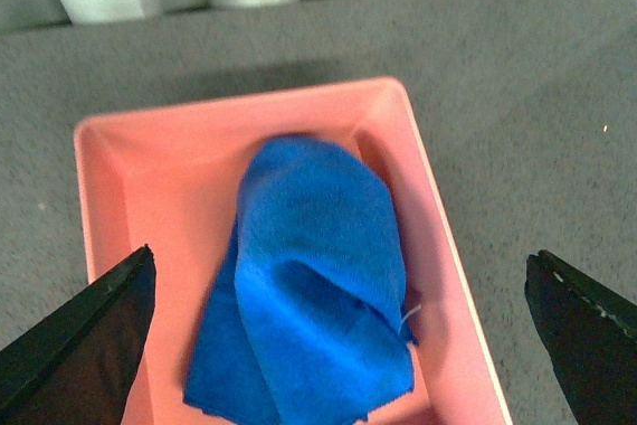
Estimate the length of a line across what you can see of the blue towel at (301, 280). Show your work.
True size ≈ 15.1 cm
Edges: (216, 280), (406, 280)
Size in pixels = 406 - 216 = 190 px
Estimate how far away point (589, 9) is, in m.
0.53
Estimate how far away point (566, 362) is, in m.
0.09
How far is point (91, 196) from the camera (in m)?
0.30
